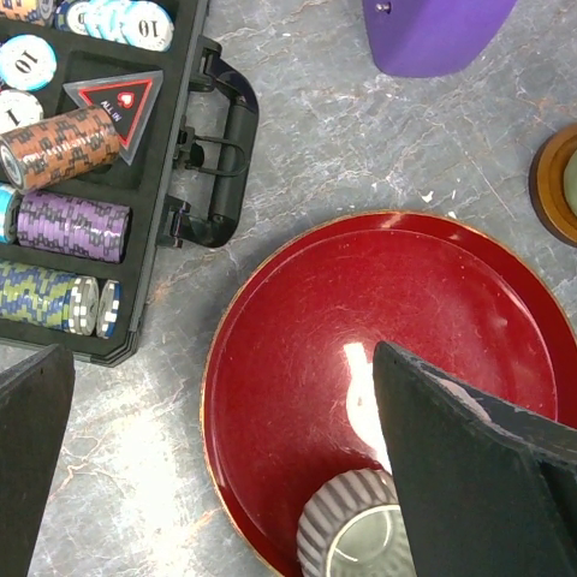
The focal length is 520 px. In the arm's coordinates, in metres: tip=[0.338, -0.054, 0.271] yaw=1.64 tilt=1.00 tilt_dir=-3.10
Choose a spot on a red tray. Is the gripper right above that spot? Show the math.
Red tray: pixel (397, 277)
Going straight down, the gripper lands at: (207, 354)
Error right in the image ~ 0.154 m
Error up in the image ~ 0.062 m
Image right, in the arm's axes = (cos(yaw), sin(yaw)) = (cos(1.64), sin(1.64)) = (-0.069, 0.998)
Image up, in the arm's axes = (-sin(yaw), cos(yaw)) = (-0.998, -0.069)
Move = error right * image right + error up * image up = 0.154 * (-0.069, 0.998) + 0.062 * (-0.998, -0.069) = (-0.073, 0.149) m
Target = tip + move = (0.338, -0.054) + (-0.073, 0.149) = (0.265, 0.095) m
Length of the move = sqrt((-0.073)**2 + 0.149**2) = 0.166 m
Lined up (within 0.02 m)? 0.166 >= 0.02, so no
